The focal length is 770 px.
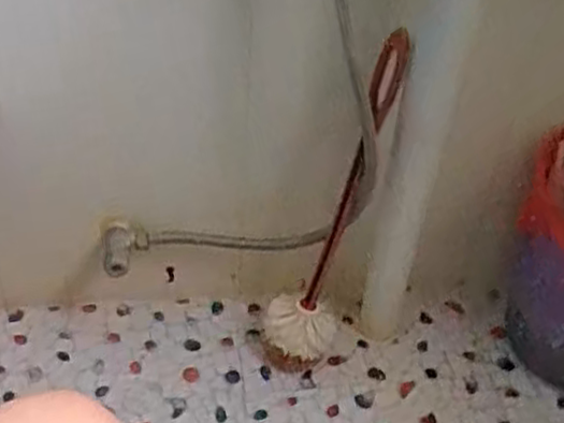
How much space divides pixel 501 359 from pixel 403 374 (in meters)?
0.120

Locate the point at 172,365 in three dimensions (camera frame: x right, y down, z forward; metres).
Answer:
(-0.130, 0.183, 0.910)

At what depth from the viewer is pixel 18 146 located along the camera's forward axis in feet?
3.349

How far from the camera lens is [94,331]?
0.939m

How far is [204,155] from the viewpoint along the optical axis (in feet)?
3.324

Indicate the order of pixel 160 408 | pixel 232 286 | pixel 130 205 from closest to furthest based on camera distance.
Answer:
pixel 160 408, pixel 232 286, pixel 130 205

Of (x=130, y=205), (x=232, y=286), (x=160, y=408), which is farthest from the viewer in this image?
(x=130, y=205)

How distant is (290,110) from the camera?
0.953 meters

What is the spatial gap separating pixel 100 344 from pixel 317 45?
0.437 m

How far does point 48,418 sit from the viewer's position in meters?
0.336

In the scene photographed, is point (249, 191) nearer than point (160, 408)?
No

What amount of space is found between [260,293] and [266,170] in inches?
6.95

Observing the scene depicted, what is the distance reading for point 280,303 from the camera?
0.896 m

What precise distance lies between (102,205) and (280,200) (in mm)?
249

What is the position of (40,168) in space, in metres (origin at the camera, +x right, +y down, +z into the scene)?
(-0.335, -0.060, 1.055)

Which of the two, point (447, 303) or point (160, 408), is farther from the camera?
point (447, 303)

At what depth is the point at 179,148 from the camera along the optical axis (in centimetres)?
100.5

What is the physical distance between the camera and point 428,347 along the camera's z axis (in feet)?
3.015

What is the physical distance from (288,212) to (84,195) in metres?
0.285

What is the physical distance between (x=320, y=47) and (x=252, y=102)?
119 millimetres

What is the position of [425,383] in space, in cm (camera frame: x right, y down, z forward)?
(16.5, 19.8, 89.2)

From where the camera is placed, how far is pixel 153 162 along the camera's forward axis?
3.327 ft

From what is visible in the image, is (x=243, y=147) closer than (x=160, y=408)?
No
